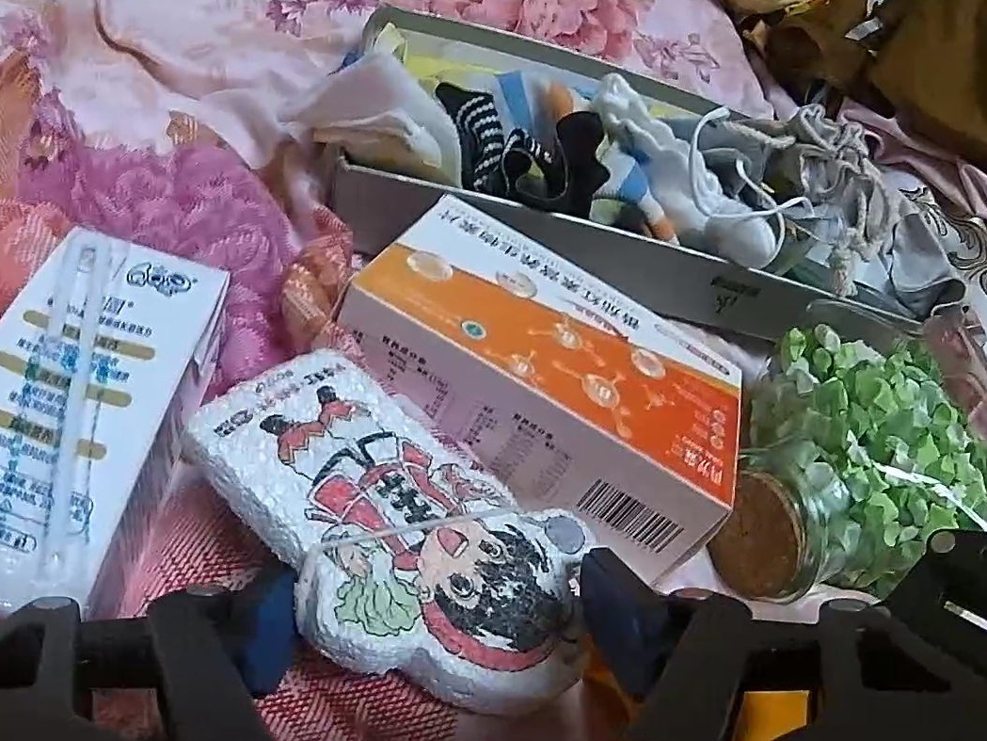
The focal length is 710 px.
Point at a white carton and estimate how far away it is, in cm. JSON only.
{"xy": [54, 424], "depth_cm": 13.7}
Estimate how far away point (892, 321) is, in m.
0.265
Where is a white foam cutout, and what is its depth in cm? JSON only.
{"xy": [435, 508], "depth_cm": 14.4}
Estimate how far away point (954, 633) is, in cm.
12.7
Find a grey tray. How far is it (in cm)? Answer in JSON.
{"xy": [538, 217], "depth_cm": 25.0}
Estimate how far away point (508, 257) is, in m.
0.228
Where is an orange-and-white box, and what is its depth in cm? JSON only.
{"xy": [538, 395], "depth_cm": 18.6}
